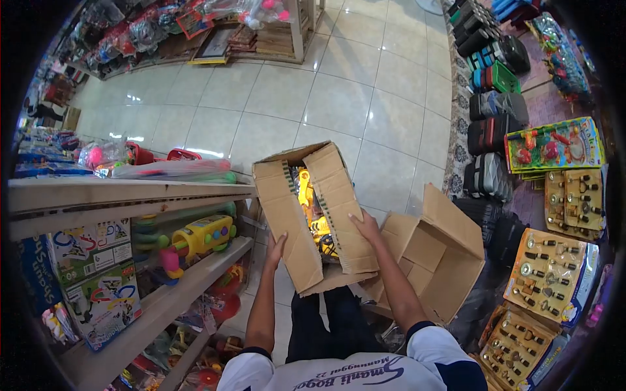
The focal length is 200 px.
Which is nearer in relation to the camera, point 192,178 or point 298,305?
point 192,178

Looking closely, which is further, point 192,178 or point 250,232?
point 250,232

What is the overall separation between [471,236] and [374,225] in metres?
0.51

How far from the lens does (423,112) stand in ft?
3.98

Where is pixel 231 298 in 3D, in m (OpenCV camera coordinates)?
(-0.386, 0.446, 0.788)

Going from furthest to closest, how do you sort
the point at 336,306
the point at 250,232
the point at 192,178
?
the point at 250,232 → the point at 336,306 → the point at 192,178

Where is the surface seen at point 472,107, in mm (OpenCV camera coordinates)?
(1222, -729, 1064)

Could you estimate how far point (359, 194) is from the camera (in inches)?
48.17

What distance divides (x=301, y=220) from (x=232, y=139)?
85.8 cm

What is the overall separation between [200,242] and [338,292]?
1.894 feet

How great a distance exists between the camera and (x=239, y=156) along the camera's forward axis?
1.22 meters

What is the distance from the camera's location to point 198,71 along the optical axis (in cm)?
115.8

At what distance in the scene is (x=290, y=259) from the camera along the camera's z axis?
0.63 meters

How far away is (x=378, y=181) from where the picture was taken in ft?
4.04

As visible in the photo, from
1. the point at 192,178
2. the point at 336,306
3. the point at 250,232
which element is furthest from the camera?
the point at 250,232

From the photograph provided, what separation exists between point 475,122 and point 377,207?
992 mm

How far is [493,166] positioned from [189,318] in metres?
1.76

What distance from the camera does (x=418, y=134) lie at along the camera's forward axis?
1216mm

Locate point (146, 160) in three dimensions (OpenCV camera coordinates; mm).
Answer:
(-1183, -283, 1015)

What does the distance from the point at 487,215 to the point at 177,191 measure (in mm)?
1247

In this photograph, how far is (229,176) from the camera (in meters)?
0.97

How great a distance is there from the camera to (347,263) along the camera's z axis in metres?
0.69
